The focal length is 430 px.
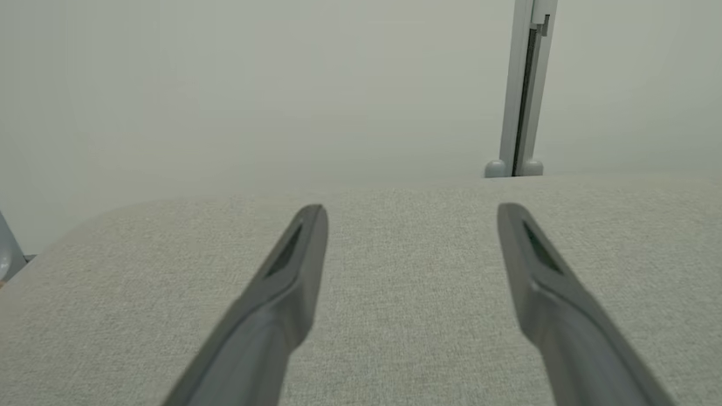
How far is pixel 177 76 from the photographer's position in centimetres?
74.8

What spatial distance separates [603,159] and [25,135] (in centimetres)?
106.2

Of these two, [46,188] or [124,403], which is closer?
[124,403]

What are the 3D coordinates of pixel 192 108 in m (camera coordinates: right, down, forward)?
(-0.286, -0.164, 0.776)

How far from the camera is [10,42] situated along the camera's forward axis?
72.8 cm

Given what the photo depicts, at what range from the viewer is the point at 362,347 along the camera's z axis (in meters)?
0.273

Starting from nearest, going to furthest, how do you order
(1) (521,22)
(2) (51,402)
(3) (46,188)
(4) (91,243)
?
(2) (51,402), (4) (91,243), (1) (521,22), (3) (46,188)

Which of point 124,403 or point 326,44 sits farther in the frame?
point 326,44

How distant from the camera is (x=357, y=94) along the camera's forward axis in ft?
2.464

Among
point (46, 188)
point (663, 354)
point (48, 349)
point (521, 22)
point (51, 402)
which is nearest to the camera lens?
point (663, 354)

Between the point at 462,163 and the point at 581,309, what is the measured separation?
0.766 meters

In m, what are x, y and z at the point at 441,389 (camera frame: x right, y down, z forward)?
(0.045, 0.105, 0.241)

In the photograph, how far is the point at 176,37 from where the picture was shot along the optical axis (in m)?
0.716

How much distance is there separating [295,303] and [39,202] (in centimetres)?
99.5

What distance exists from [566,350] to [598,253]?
304mm

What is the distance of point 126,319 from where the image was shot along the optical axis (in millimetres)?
326

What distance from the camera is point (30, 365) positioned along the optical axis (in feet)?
0.990

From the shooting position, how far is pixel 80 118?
792 mm

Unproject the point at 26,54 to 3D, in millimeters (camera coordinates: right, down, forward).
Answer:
(-533, -239, 737)

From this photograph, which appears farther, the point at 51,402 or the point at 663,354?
the point at 51,402

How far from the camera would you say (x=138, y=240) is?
0.426 meters

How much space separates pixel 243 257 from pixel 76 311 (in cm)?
12.0

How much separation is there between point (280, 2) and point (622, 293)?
24.83 inches
